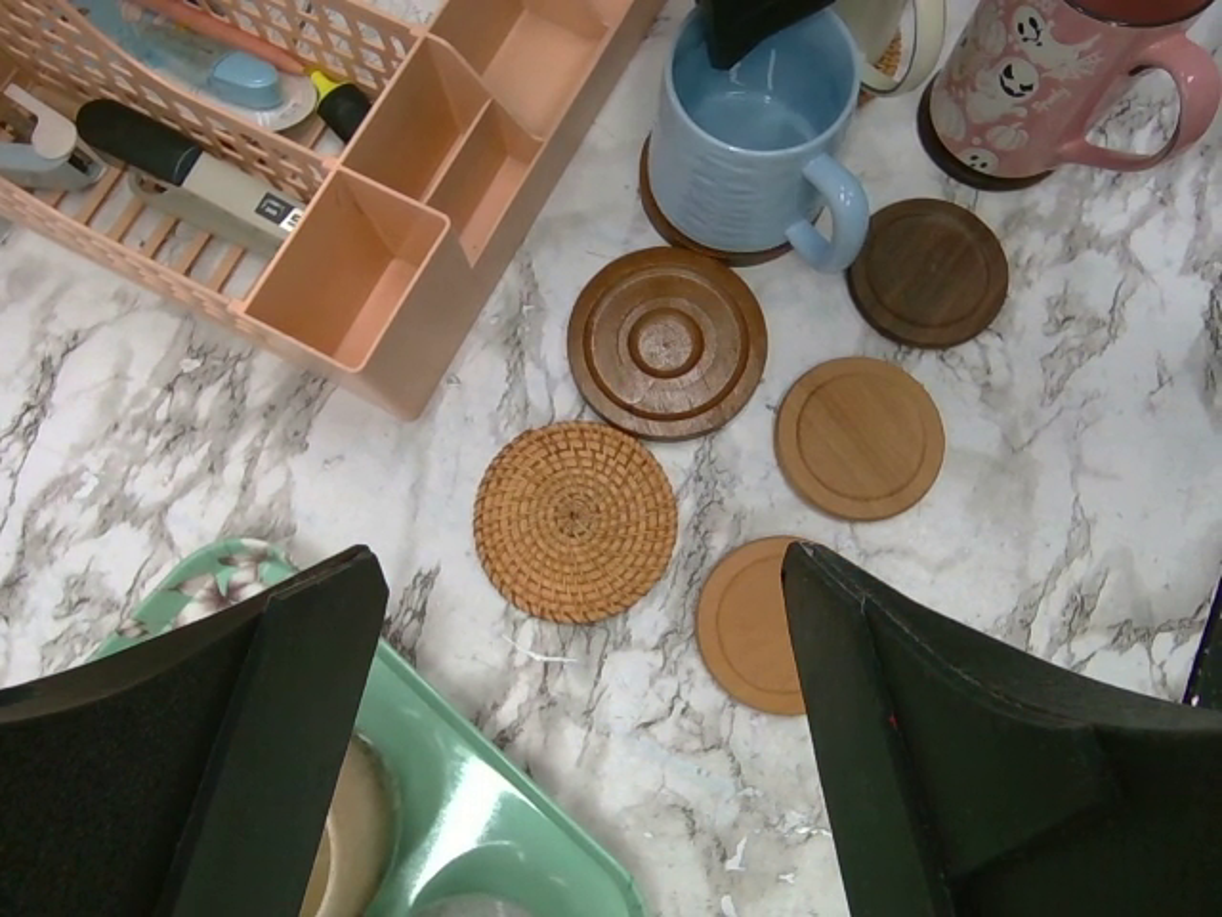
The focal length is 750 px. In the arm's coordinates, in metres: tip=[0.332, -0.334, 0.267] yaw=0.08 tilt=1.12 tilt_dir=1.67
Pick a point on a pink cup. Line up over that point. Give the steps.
Pink cup: pixel (1033, 75)
Spot straight below the gripper: (617, 620)
Offset right in the picture: about 0.200 m
Offset up in the picture: about 0.246 m
Picture right, in the arm's axes = (cos(yaw), sin(yaw)) = (cos(0.08), sin(0.08)) = (0.997, 0.080)
Picture up, in the arm's axes = (-sin(yaw), cos(yaw)) = (-0.080, 0.997)
Move = offset right * picture right + offset up * picture up = 0.200 * (0.997, 0.080) + 0.246 * (-0.080, 0.997) = (0.180, 0.261) m
New position = tip + move = (0.332, -0.334) + (0.180, 0.261) = (0.512, -0.073) m
Distance to move = sqrt(0.180^2 + 0.261^2) = 0.317 m
Already lined up (within 0.02 m)? 0.317 >= 0.02, so no
